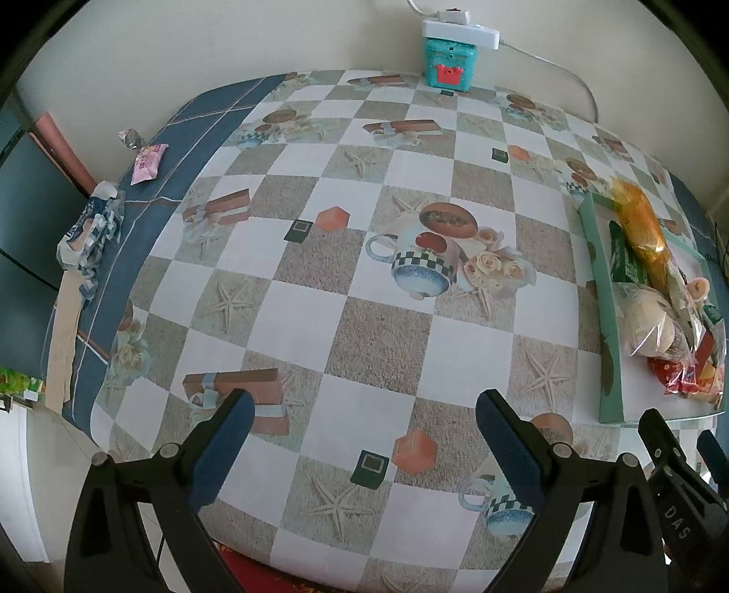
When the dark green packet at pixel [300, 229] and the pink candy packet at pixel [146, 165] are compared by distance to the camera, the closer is the dark green packet.
